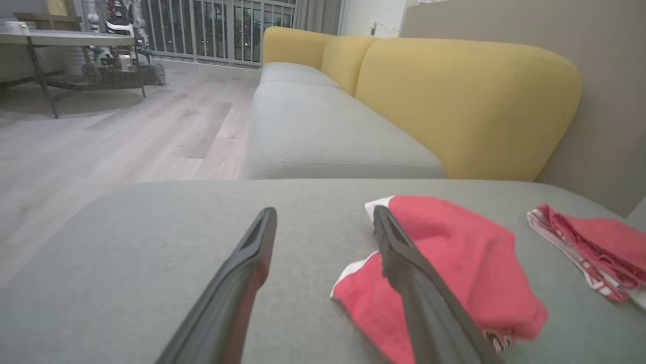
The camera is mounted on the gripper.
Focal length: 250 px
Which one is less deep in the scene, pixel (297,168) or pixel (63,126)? Pixel (297,168)
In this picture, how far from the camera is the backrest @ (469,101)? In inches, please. About 27.6 inches
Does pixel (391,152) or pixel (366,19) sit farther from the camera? Pixel (366,19)
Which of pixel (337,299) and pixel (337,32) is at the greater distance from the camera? Pixel (337,32)
